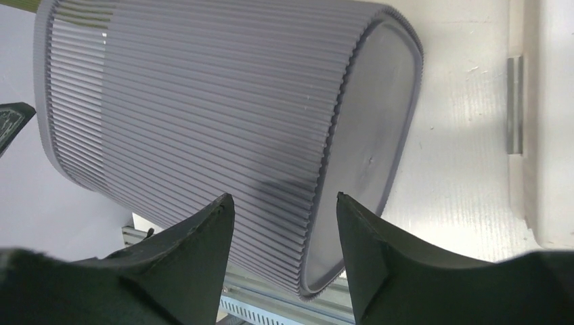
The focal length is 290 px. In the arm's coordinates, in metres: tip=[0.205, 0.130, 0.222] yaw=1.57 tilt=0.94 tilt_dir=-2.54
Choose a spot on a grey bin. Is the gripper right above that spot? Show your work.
Grey bin: pixel (210, 97)
Where the gripper would land: (295, 190)
Gap right in the image ≈ -0.060 m
Gap up in the image ≈ 0.051 m
Image right, in the arm's axes = (cos(yaw), sin(yaw)) = (cos(1.57), sin(1.57)) = (0.001, 1.000)
Image up, in the arm's axes = (-sin(yaw), cos(yaw)) = (-1.000, 0.001)
Move = gap right × image right + gap up × image up = -0.060 × (0.001, 1.000) + 0.051 × (-1.000, 0.001) = (-0.051, -0.060) m
New position = tip + move = (0.205, 0.130) + (-0.051, -0.060) = (0.154, 0.070) m
Length of the move = √((-0.051)² + (-0.060)²) = 0.079 m
Lined up (within 0.02 m)? 0.079 ≥ 0.02, so no
